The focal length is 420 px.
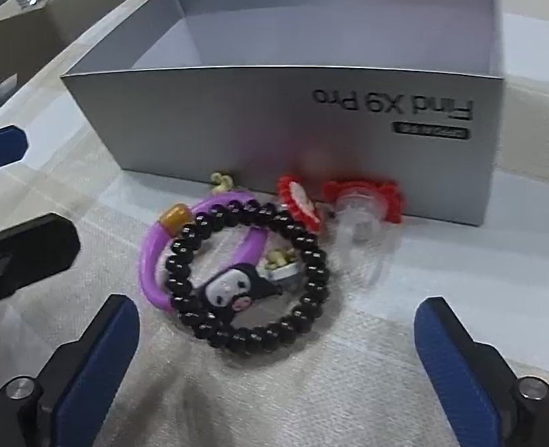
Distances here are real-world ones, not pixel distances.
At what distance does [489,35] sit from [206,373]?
0.188 metres

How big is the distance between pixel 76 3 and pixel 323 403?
516 mm

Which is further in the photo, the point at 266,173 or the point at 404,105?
the point at 266,173

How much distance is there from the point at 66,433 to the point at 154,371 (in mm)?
73

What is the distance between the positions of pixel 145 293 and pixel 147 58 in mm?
138

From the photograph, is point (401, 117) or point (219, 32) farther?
point (219, 32)

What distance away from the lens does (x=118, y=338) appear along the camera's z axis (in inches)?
3.91

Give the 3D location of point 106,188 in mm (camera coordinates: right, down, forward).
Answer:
(-89, -17, 209)

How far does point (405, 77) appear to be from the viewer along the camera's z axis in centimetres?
10.4

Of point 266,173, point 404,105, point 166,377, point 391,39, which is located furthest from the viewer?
point 391,39

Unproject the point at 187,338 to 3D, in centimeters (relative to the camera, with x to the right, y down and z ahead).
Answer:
(-3.1, 4.2, 14.4)

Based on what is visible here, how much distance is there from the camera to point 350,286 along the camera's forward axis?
0.141 m

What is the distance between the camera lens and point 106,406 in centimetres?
8.7

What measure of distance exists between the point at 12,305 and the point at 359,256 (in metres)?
0.164

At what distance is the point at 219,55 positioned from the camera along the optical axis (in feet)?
0.808

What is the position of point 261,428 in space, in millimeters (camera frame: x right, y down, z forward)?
(-4, 63, 118)

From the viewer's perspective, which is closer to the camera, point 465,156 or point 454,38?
point 465,156

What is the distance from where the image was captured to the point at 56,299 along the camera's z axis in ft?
0.559

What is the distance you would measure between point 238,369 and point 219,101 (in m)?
0.092

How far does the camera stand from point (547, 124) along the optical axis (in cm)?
15.8

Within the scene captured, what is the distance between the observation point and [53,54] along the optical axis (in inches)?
18.07

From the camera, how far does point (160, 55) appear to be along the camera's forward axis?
22.2cm

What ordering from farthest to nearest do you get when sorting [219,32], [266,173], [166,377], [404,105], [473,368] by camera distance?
[219,32]
[266,173]
[166,377]
[404,105]
[473,368]
